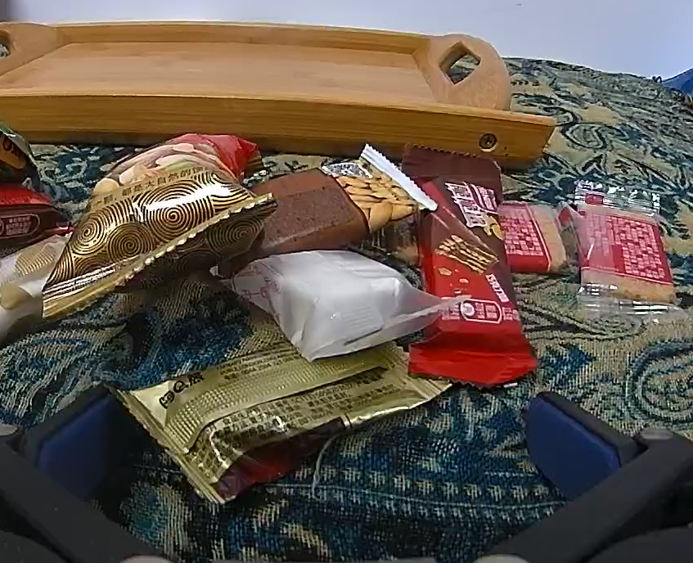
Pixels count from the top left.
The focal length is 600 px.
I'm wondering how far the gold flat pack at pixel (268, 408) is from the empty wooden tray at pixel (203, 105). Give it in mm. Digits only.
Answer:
169
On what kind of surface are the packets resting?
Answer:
The packets are resting on a patterned fabric with a paisley-like design.
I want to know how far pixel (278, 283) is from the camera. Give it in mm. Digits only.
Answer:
160
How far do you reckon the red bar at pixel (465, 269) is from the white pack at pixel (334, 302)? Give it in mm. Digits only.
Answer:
49
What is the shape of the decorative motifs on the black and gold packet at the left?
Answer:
The motifs are round, consisting of concentric circles or spirals.
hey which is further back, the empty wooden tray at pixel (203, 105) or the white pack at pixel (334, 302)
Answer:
empty wooden tray
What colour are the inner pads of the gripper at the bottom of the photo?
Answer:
Dark blue
